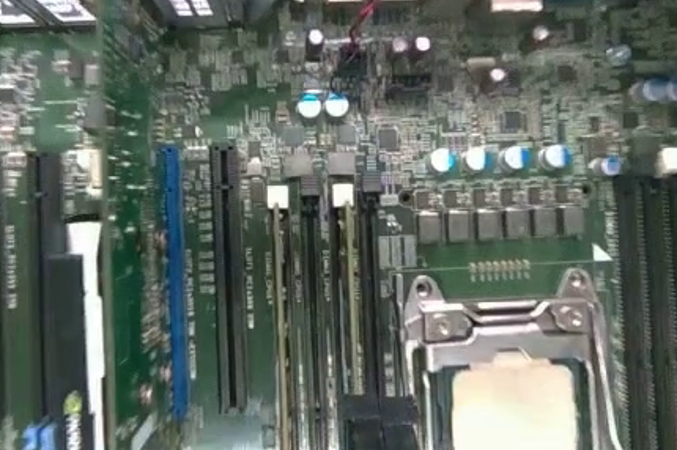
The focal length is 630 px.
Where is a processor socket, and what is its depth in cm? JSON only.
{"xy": [507, 373], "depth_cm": 21.5}
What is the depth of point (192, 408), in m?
0.214
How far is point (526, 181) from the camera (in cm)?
22.5
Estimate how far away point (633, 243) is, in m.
0.226
